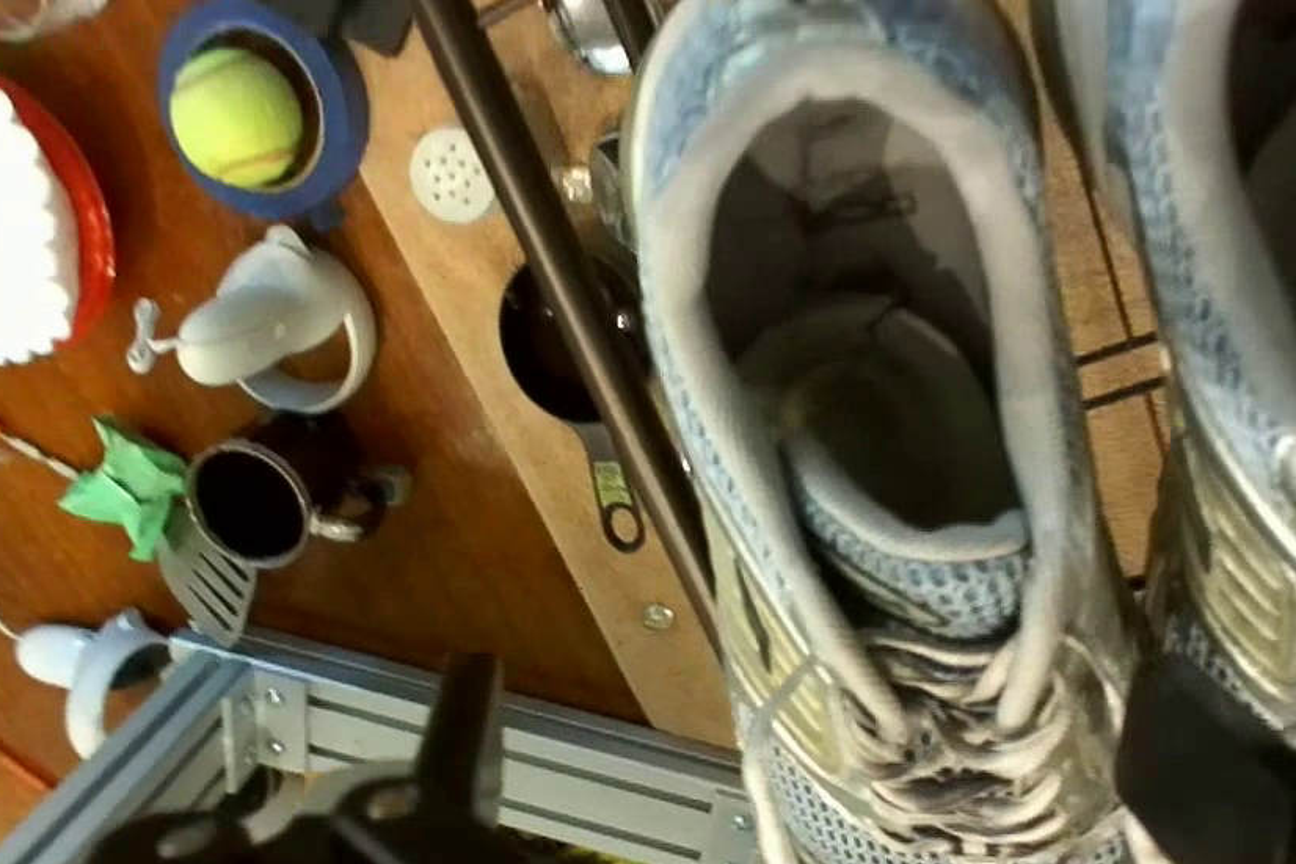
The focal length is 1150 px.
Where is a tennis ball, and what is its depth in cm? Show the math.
Pixel: (236, 107)
Edge pixels: (172, 95), (300, 138)
Span in pixels = √((300 − 172)² + (138 − 95)²) = 135 px
Real span ≈ 6.3 cm
Depth = focal length × real span ÷ span in pixels = 1150 × 6.3 ÷ 135 = 53.7 cm
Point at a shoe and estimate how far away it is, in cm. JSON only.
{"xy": [898, 671], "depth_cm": 18.3}
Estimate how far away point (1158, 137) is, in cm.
16.4
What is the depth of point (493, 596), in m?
0.72
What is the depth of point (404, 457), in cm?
68.8
